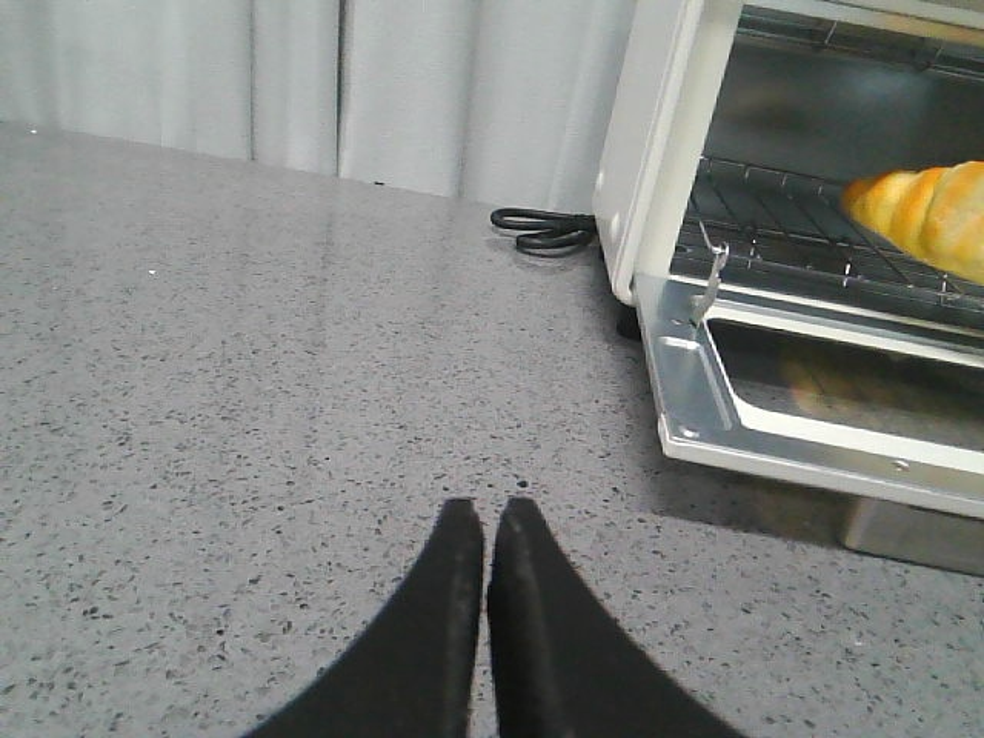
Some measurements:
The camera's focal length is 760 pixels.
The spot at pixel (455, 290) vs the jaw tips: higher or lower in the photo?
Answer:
Higher.
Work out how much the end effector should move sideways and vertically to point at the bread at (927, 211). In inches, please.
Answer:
Right 8.4 in and up 0.0 in.
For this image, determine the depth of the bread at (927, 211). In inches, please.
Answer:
14.5 in.
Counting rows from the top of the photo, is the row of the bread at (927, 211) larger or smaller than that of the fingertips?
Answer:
Smaller.
